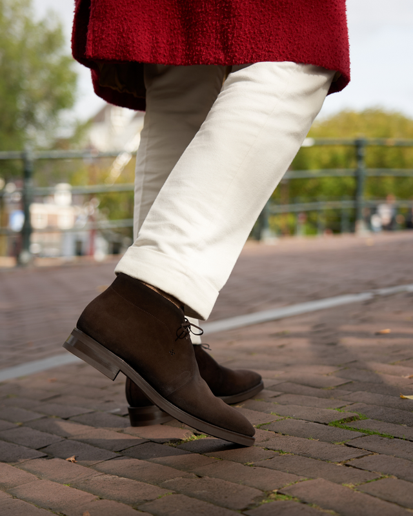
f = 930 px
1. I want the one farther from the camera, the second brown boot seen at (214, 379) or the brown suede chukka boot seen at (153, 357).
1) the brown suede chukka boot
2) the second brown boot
2)
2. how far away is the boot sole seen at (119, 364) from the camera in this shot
4 ft
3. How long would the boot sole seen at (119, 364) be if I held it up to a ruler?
1 ft
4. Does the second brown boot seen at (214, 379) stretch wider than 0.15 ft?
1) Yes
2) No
1)
